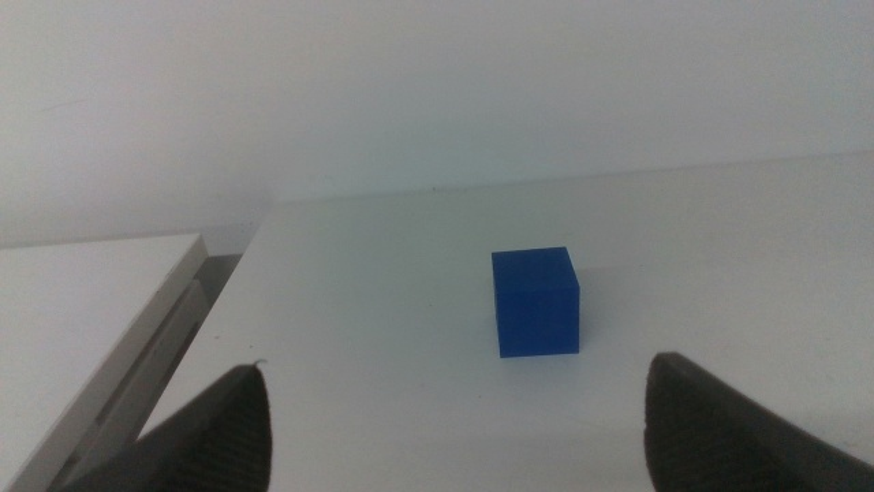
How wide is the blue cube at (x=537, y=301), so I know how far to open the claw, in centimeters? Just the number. 5.0
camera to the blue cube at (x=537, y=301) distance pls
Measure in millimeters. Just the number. 373
